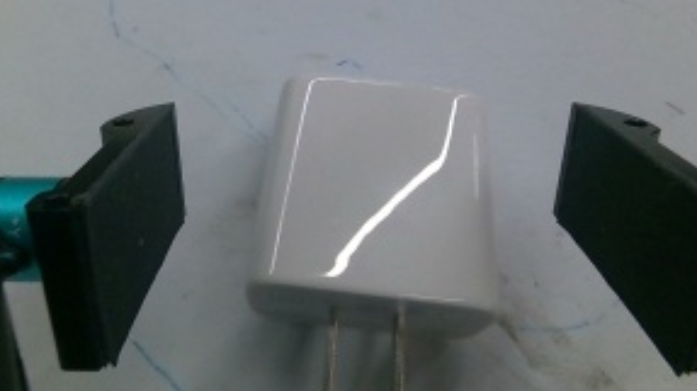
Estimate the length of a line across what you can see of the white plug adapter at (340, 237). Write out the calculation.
Actual size ≈ 4.4 cm
Endpoints: (259, 229), (491, 253)
Size in the image = sqrt((491 - 259)^2 + (253 - 229)^2) = 233 px
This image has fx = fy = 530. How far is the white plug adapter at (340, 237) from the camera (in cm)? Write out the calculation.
Depth = focal length * actual size / size in the image = 530 * 4.4 / 233 = 10.0 cm
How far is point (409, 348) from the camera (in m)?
0.107
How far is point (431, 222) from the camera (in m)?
0.102
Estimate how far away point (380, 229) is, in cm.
10.1
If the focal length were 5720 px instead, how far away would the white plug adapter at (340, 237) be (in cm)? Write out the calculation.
Depth = focal length * actual size / size in the image = 5720 * 4.4 / 233 = 108.0 cm
